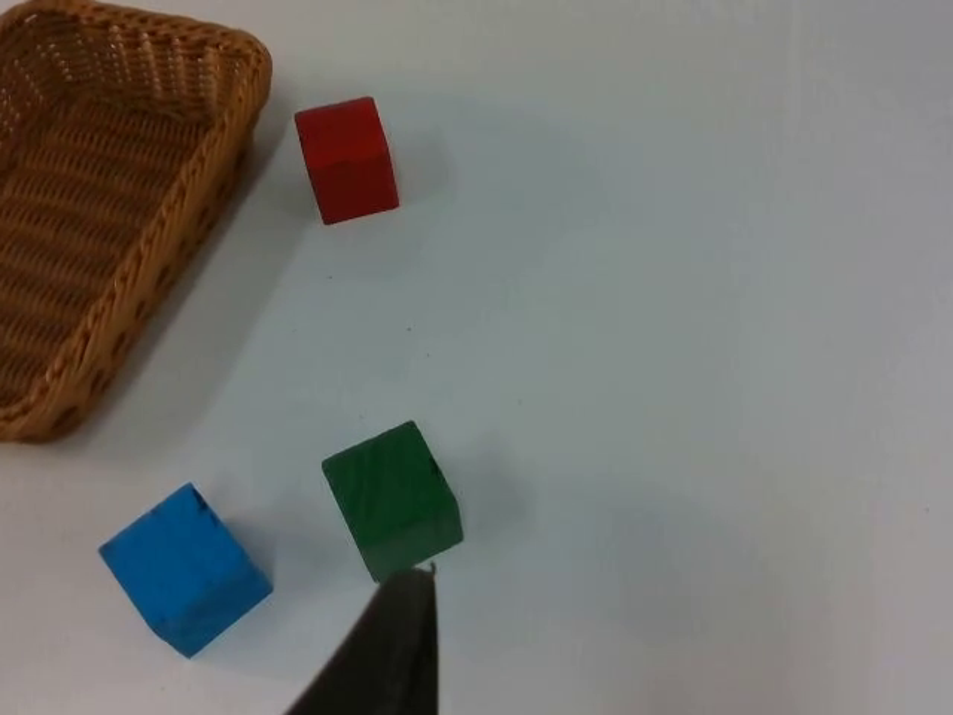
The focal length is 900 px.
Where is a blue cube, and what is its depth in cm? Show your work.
Location: (185, 566)
Opposite edges: (141, 518), (229, 627)
Span in pixels = sqrt((229 - 141)^2 + (627 - 518)^2) = 140 px
Physical span: about 6.7 cm
Depth = focal length * physical span / span in pixels = 900 * 6.7 / 140 = 43.1 cm
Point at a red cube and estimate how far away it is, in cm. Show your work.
Location: (344, 160)
Opposite edges: (334, 104), (361, 216)
Span in pixels = sqrt((361 - 334)^2 + (216 - 104)^2) = 115 px
Physical span: about 6.6 cm
Depth = focal length * physical span / span in pixels = 900 * 6.6 / 115 = 51.7 cm
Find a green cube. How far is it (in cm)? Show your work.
Location: (392, 499)
Opposite edges: (367, 440), (424, 561)
Span in pixels = sqrt((424 - 367)^2 + (561 - 440)^2) = 134 px
Physical span: about 6.7 cm
Depth = focal length * physical span / span in pixels = 900 * 6.7 / 134 = 45.0 cm
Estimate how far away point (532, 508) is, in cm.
45.8
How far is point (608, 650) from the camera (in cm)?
42.0
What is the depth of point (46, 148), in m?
0.595
